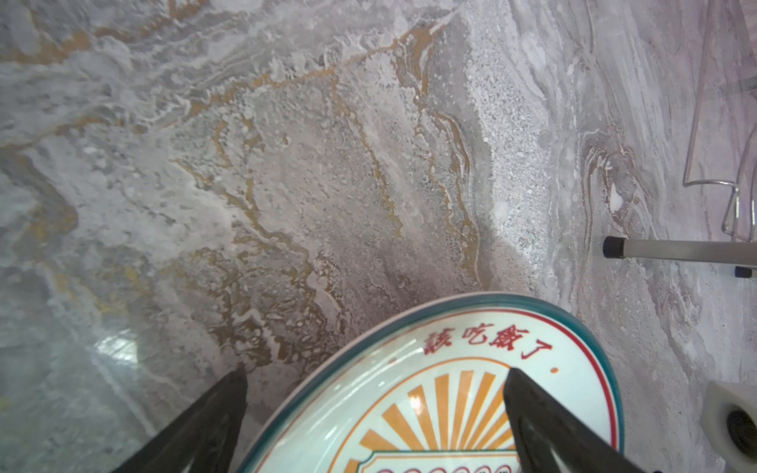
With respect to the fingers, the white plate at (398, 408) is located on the right.
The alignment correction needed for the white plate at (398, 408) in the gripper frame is 10 mm right and 25 mm down.
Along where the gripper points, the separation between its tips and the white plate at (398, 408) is 8 mm.
